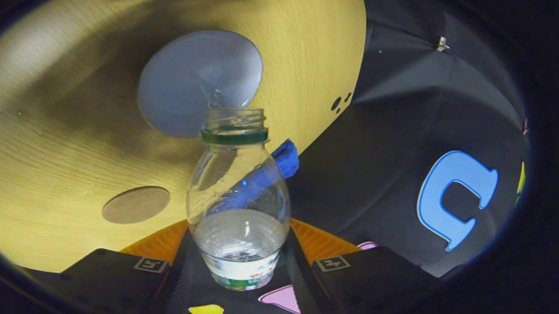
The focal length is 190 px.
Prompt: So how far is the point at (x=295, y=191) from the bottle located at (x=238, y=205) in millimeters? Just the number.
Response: 406

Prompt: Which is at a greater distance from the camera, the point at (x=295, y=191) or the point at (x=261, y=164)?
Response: point at (x=295, y=191)

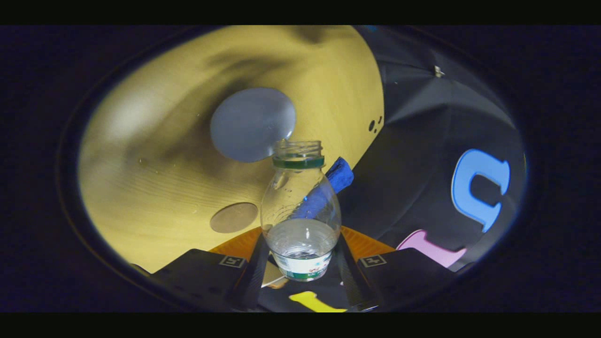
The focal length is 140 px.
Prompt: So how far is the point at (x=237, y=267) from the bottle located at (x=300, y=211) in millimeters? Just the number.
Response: 63

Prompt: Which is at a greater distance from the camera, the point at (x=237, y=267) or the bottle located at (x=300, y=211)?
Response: bottle located at (x=300, y=211)

